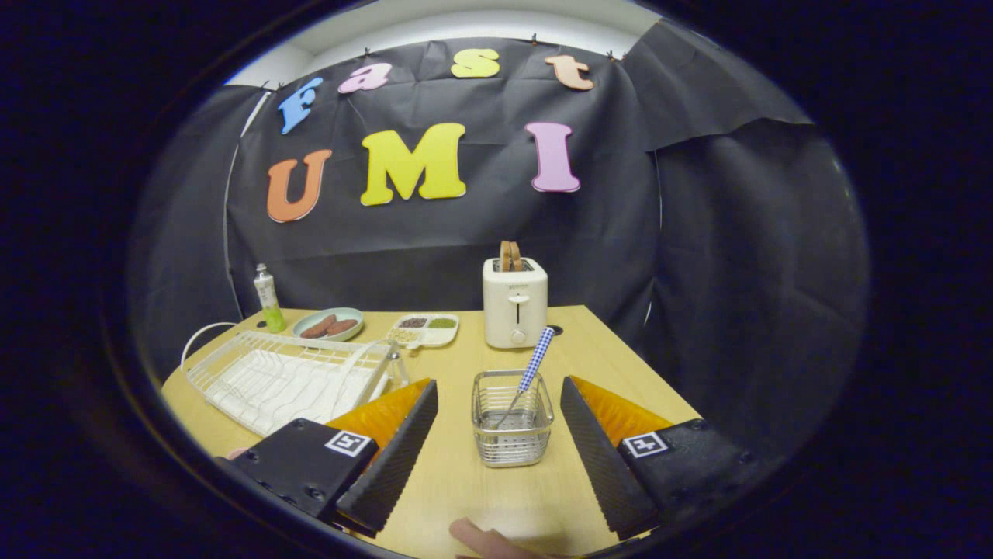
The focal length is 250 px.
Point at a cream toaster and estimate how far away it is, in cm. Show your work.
Location: (515, 288)
Opposite edges: (483, 303), (547, 303)
Size in pixels = 547 − 483 = 64 px
Physical size ≈ 11.9 cm
Distance from the camera = focal length × physical size / size in pixels = 250 × 11.9 / 64 = 46.5 cm
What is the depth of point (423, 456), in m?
0.207
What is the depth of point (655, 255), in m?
0.825
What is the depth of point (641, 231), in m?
0.805
